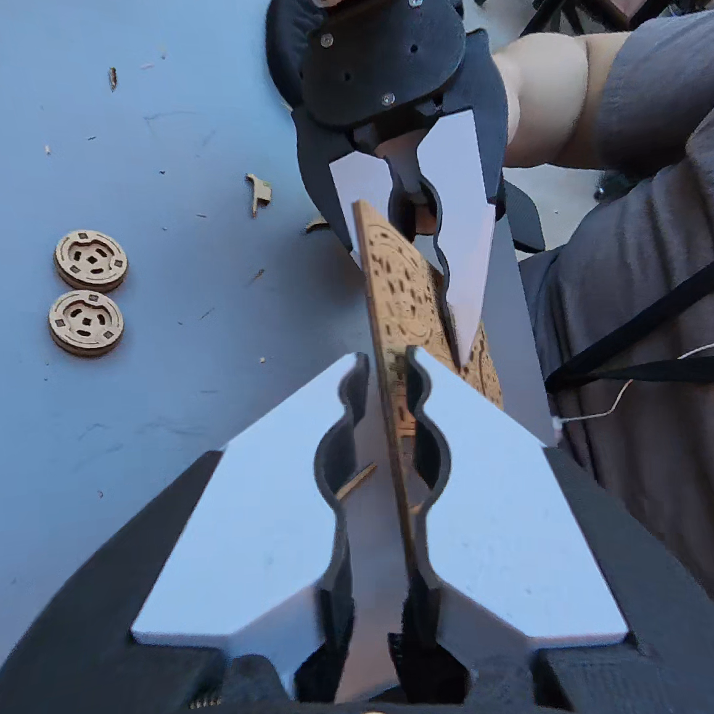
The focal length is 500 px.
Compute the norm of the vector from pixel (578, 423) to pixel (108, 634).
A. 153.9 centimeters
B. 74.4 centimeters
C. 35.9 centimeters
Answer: C
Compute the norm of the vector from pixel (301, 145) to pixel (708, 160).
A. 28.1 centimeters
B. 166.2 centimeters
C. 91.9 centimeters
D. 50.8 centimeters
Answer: A
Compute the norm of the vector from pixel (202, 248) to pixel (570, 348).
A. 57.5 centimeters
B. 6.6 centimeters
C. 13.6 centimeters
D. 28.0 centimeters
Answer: D
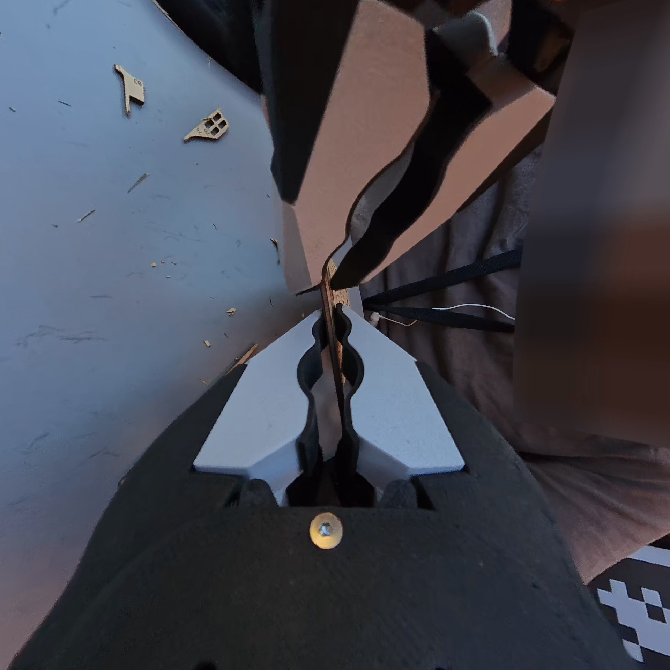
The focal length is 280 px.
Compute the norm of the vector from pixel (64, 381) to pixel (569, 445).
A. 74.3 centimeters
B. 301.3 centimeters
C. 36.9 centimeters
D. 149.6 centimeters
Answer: C
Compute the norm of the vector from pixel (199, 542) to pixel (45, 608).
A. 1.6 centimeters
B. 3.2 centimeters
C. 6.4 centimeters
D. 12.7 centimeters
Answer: D
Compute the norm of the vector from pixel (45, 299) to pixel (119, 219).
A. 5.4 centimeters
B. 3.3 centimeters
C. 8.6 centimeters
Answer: A
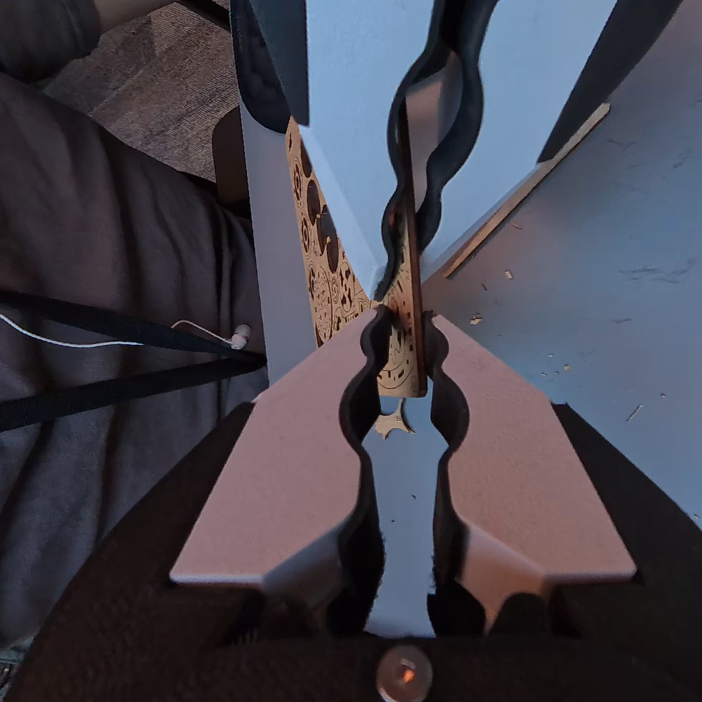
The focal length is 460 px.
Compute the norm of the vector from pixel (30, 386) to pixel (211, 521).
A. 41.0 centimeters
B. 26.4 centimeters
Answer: B
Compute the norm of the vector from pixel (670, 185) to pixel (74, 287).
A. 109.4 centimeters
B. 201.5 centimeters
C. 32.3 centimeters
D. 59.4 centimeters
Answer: C
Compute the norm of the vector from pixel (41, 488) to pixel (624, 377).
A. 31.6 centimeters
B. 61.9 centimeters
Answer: A
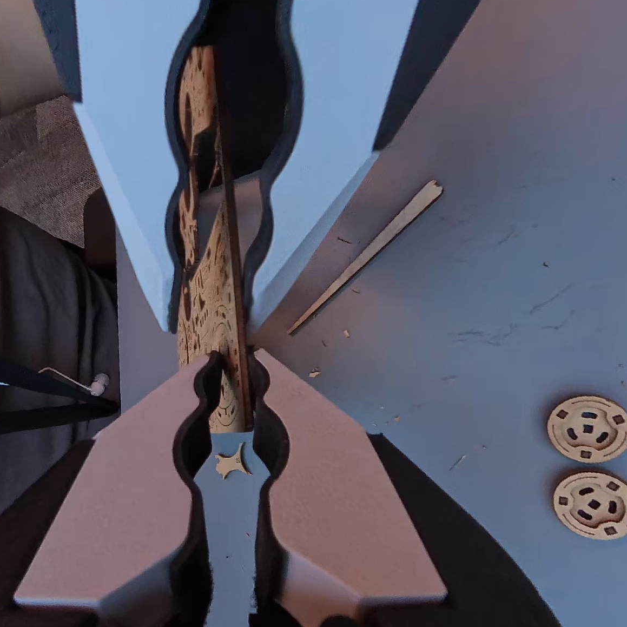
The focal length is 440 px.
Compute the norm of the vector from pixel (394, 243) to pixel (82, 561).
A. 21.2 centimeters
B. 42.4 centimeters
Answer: A
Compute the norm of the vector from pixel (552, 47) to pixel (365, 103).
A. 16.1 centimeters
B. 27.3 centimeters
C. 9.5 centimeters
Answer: A
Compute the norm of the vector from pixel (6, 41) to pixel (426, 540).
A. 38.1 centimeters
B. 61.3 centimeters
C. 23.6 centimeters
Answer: A
